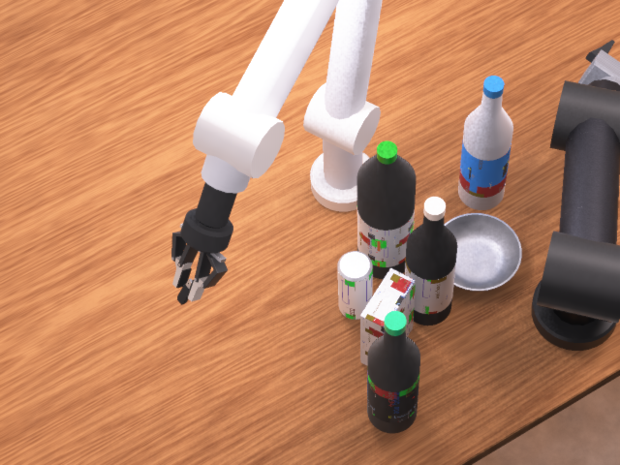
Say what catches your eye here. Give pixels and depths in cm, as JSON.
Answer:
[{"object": "bottle", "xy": [432, 264], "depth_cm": 230.5}]

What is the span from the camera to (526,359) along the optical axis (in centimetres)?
243.5

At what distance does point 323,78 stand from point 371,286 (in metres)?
0.466

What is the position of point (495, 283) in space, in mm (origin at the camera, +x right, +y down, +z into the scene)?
(294, 80, 2485)

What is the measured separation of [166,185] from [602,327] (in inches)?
29.60

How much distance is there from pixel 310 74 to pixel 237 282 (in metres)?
0.425

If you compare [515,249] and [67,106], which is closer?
[515,249]

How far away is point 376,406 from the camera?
231.6 centimetres

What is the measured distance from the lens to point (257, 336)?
8.101 ft

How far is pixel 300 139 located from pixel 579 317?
57.5 cm

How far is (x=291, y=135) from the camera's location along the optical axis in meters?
2.660

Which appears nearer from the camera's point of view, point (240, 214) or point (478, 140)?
point (478, 140)

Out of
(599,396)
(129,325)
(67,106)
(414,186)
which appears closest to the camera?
(414,186)

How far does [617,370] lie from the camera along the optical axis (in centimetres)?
242.2

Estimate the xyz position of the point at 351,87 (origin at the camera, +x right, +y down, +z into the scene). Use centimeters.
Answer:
(6.2, -21.7, 234.8)

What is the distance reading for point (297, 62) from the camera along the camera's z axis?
205.2 centimetres

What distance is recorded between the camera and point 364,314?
230.4 centimetres

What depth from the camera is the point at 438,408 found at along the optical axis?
239.8 cm
